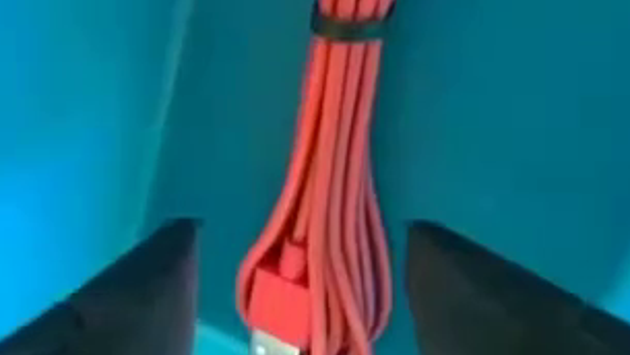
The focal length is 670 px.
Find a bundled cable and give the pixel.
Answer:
(352, 54)

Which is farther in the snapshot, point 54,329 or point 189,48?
point 189,48

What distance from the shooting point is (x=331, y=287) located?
0.144 meters

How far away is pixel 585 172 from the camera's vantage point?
14.1 centimetres

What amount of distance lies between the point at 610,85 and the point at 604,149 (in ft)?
0.043

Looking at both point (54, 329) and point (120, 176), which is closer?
point (54, 329)

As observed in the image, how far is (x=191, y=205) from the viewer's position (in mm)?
169

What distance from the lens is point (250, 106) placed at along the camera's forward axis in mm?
153

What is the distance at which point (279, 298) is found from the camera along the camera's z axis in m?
0.146

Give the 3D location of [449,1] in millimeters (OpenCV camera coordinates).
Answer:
(26, -35, 132)

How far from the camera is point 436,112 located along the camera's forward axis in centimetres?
14.2

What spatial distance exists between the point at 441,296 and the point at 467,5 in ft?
0.207

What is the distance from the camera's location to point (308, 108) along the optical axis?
0.436ft

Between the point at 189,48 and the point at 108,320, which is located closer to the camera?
the point at 108,320

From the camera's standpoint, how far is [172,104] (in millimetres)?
157

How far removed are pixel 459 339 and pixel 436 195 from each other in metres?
0.064

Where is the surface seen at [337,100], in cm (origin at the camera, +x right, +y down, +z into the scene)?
(0.4, -1.5, 13.0)

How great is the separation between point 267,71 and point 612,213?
0.077 m
